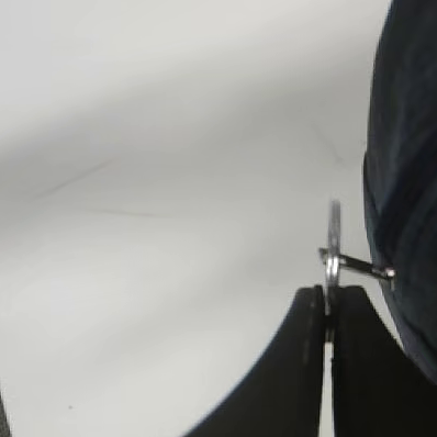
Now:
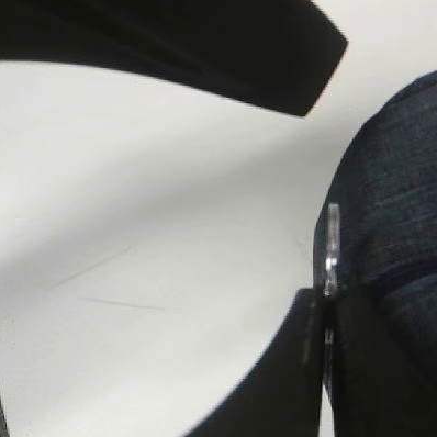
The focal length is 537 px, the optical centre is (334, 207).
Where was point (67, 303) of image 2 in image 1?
[55, 212]
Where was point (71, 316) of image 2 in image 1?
[61, 226]
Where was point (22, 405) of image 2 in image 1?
[4, 325]
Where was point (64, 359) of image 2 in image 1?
[52, 272]
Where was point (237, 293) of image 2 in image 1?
[255, 195]
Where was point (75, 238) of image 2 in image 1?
[63, 142]
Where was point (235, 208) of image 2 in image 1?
[248, 103]
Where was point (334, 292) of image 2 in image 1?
on the gripper
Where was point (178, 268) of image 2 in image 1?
[183, 170]
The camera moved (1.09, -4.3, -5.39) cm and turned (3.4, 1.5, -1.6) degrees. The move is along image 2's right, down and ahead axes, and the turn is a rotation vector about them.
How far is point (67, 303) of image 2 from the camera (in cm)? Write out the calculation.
In image 1: (55, 212)
Lens distortion: small
With the camera's turn undone = (55, 212) rotated by (-3.4, -1.5, 1.6) degrees = (36, 236)
Parallax in y = 236 - 303 = -67 px
Pixels from centre = 236 - 207 = 29 px
Depth = (focal length × move down - pixels from centre × move ahead) / parallax = (537 × (-4.3) - 29 × (-5.39)) / (-67) = (-2309.1 - (-156.31)) / (-67) = -2152.79 / (-67) = 32.1 cm
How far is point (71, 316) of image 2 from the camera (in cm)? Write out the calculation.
In image 1: (61, 226)
Lens distortion: small
With the camera's turn undone = (61, 226) rotated by (-3.4, -1.5, 1.6) degrees = (41, 251)
Parallax in y = 251 - 316 = -65 px
Pixels from centre = 251 - 207 = 44 px
Depth = (focal length × move down - pixels from centre × move ahead) / parallax = (537 × (-4.3) - 44 × (-5.39)) / (-65) = (-2309.1 - (-237.16)) / (-65) = -2071.94 / (-65) = 31.9 cm
